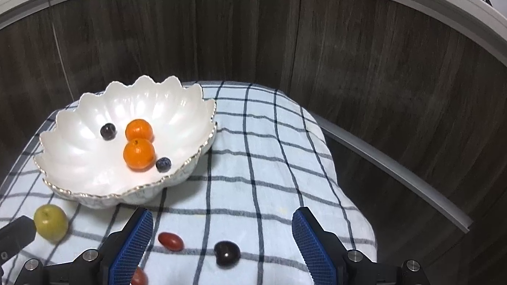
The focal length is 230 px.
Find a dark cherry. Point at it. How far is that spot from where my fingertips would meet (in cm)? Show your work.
Where the fingertips would meet: at (223, 210), depth: about 12.9 cm
Dark cherry: at (227, 254), depth: about 20.1 cm
Forward = object depth - fingertip depth = 20.1 - 12.9 = 7.2 cm
Right of the fingertips: about 0.4 cm
Down from the fingertips: about 6.6 cm
Straight-line distance = sqrt(forward^2 + right^2 + down^2) = sqrt(7.2^2 + 0.4^2 + 6.6^2) = 9.8 cm
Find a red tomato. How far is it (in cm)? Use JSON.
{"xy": [170, 241], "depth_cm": 21.9}
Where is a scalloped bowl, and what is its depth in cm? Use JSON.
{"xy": [73, 129], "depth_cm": 33.5}
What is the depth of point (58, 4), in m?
0.357
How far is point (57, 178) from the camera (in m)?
0.244
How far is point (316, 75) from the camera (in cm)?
45.0
